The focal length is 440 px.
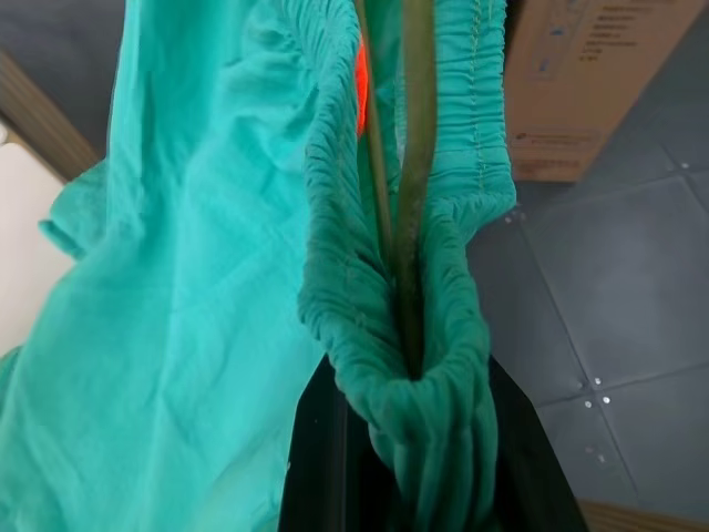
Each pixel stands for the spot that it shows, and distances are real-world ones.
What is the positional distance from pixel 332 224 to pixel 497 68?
2.64 inches

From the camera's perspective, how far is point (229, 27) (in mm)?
171

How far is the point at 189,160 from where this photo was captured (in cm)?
19.0

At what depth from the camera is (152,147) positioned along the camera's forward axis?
0.193m

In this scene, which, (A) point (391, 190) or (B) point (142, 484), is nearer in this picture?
(A) point (391, 190)

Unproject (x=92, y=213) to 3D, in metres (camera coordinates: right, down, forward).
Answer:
(-0.163, -0.033, 0.274)

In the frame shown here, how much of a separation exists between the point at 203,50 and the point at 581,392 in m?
0.952

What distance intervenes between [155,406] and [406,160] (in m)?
0.154

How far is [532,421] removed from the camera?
65 millimetres

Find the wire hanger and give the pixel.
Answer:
(412, 165)

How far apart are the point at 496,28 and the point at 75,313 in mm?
212

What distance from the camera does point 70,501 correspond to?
190 millimetres

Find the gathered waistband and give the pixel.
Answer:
(427, 366)

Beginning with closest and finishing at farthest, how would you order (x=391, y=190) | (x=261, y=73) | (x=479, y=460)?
1. (x=479, y=460)
2. (x=391, y=190)
3. (x=261, y=73)

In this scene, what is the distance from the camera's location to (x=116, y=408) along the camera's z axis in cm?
19.3

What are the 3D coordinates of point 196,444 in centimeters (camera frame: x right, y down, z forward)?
(-5.9, 6.8, 16.7)

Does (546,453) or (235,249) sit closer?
(546,453)

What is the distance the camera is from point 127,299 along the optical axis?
0.675 ft

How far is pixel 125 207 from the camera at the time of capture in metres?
0.205
